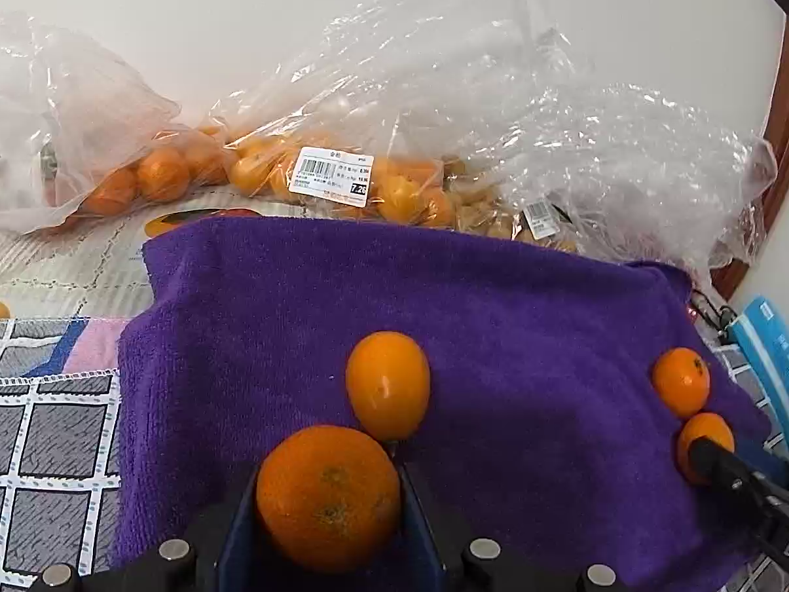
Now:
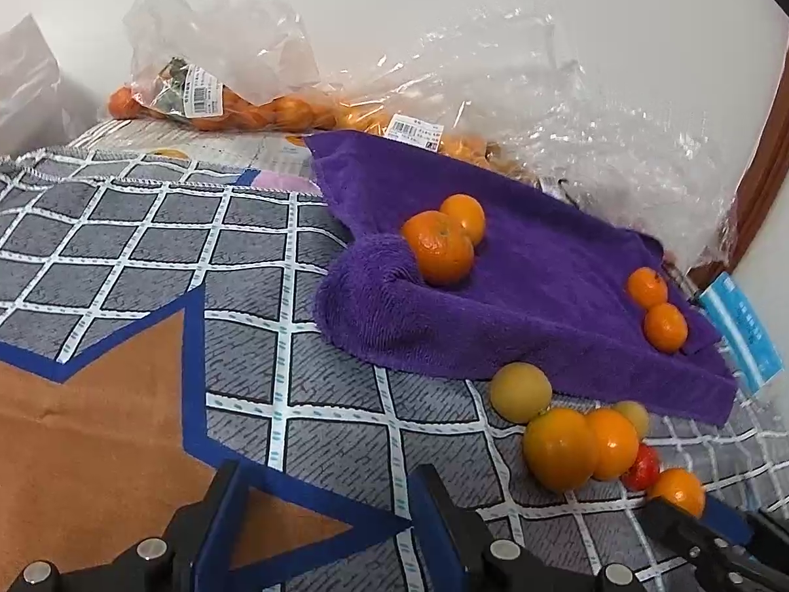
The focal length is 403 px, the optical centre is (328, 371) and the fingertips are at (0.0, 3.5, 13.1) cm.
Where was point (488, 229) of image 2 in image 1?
[443, 356]
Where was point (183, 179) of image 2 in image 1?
out of view
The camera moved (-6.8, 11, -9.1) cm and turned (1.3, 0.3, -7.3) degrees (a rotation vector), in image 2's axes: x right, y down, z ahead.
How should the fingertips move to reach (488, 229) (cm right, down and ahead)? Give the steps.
In image 1: (443, 356)
Lens distortion: too large to triangulate
Depth ≈ 28.1 cm
Right of the camera ≈ 12.5 cm
Down from the camera ≈ -11.0 cm
Offset = (right, down, depth) − fingertips = (12.5, -11.0, 28.1) − (0.0, 3.5, 13.1) = (12.5, -14.5, 15.0) cm
Would the fingertips close on that exact spot? no
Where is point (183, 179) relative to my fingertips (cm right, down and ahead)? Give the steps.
In image 1: out of view, so can't triangulate
Depth ≈ 24.2 cm
Right of the camera ≈ -9.9 cm
Down from the camera ≈ -13.2 cm
Offset = (right, down, depth) − fingertips = (-9.9, -13.2, 24.2) − (0.0, 3.5, 13.1) = (-9.9, -16.7, 11.1) cm
Would the fingertips close on that exact spot? no
